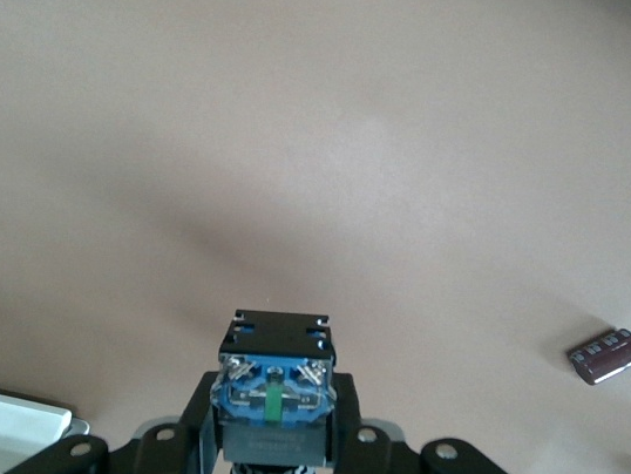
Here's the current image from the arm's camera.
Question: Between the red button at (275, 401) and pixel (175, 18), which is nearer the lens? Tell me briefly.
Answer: The red button at (275, 401).

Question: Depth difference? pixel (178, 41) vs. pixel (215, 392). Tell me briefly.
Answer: It's 24.0 centimetres deeper.

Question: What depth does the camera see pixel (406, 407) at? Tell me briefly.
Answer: Looks like 41.2 centimetres.

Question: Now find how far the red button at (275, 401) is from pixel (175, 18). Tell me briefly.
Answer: My estimate is 34.9 centimetres.

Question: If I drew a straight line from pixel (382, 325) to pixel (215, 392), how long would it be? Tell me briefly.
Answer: Roughly 28.5 centimetres in a straight line.

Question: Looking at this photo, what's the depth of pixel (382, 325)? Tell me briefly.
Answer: Roughly 40.3 centimetres.

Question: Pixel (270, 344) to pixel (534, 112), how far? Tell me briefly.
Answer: 34.6 centimetres

